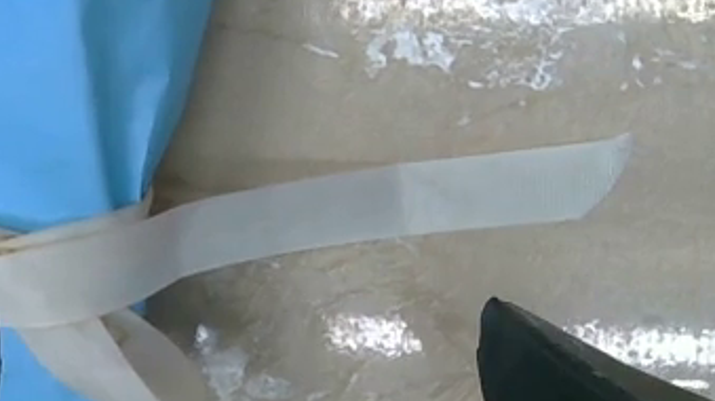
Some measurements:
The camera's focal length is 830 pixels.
**Reading the camera's view from left to right, is the gripper reached before the beige ribbon located at (62, 283)?**
No.

**If the beige ribbon located at (62, 283) were pushed to the left in the image, would it end up nearer the photo's centre?**
No.

